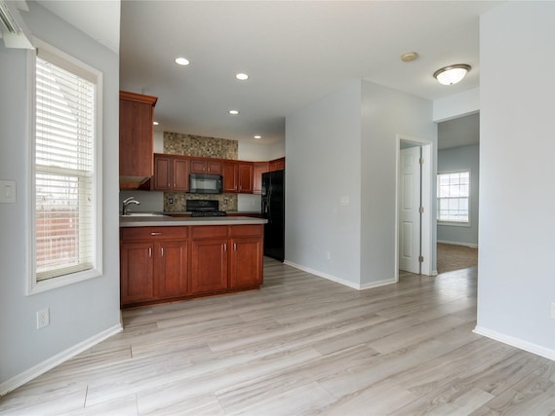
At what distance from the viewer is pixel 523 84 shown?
2215 mm

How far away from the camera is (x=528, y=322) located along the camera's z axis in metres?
2.20

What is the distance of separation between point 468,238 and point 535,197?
6649mm

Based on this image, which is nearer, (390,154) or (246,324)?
(246,324)

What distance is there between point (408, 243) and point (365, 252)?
143 centimetres

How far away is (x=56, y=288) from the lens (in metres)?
1.90

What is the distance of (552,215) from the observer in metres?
2.07

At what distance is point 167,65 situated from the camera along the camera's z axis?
327cm

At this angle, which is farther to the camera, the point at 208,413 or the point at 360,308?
the point at 360,308

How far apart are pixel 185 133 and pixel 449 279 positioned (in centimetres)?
589

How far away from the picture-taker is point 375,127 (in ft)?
12.6

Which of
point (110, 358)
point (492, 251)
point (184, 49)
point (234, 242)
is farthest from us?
point (234, 242)

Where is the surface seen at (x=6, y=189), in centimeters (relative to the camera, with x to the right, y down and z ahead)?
(-158, -11, 163)

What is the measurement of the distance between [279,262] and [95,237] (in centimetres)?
366

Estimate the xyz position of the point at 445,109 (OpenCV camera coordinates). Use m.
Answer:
(2.53, -1.48, 4.33)

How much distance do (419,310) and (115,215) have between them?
10.2ft

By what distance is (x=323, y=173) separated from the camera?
4.37 m

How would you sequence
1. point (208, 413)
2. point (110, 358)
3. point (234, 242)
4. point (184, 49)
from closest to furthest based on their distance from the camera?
point (208, 413) < point (110, 358) < point (184, 49) < point (234, 242)

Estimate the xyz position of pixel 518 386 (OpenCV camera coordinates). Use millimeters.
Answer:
(1471, 1090, 1761)

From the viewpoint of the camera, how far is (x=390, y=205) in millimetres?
4019

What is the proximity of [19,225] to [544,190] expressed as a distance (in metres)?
3.54

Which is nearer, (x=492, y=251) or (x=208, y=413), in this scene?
(x=208, y=413)

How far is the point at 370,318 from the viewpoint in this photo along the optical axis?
2790mm
